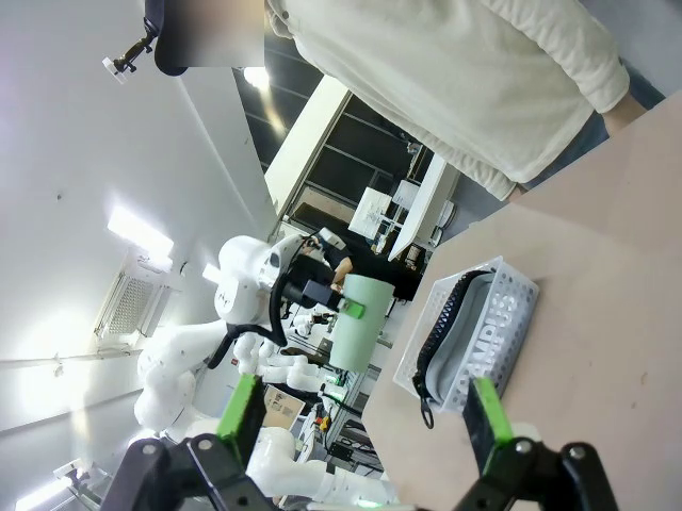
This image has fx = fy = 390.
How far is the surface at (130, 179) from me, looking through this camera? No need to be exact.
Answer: approx. 9 ft
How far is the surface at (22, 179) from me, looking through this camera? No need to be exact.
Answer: approx. 6 ft
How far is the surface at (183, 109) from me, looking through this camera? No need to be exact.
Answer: approx. 10 ft
